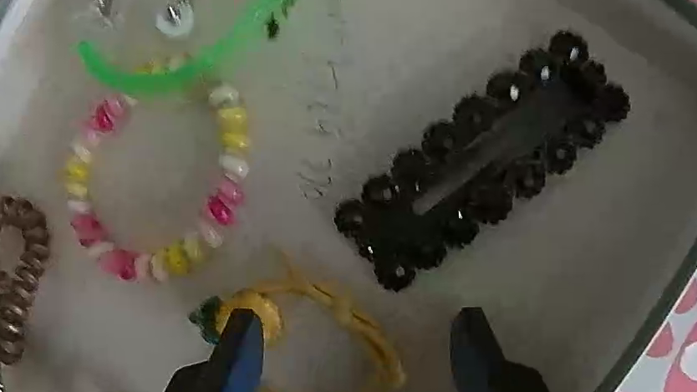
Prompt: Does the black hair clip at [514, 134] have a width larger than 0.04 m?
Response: No

